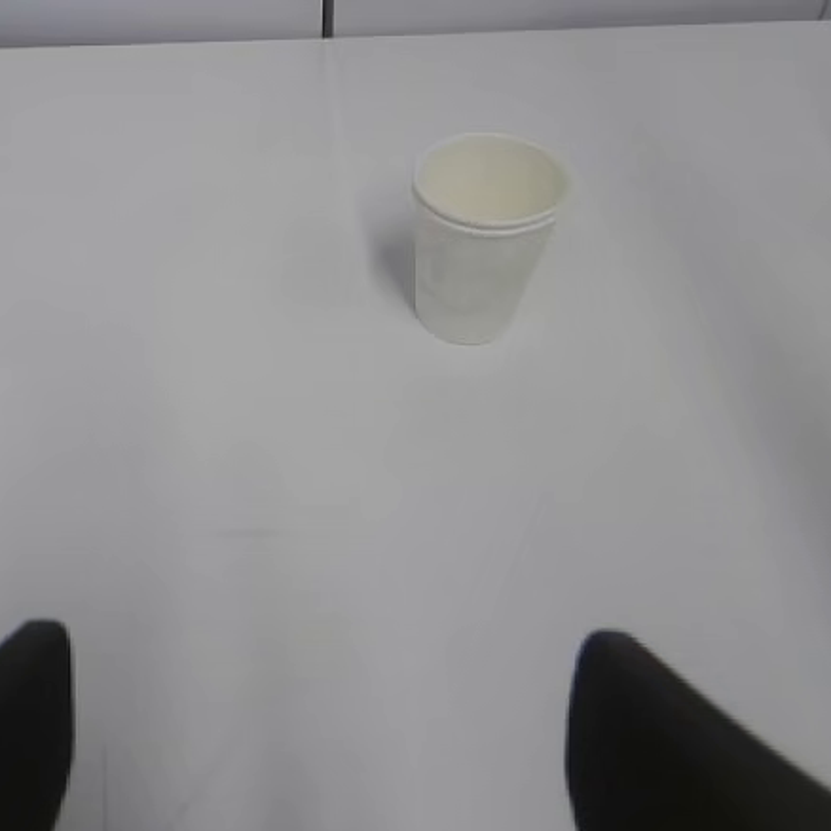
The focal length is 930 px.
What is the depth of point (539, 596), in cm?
38.0
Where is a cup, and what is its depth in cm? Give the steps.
Pixel: (488, 188)
Edges: (437, 335), (507, 134)
Size in the image = sqrt((507 - 437)^2 + (335 - 134)^2) = 213 px
Real size: about 10.1 cm
Depth = focal length * real size / size in the image = 930 * 10.1 / 213 = 44.1 cm
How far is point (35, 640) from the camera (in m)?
0.107
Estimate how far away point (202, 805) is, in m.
0.325
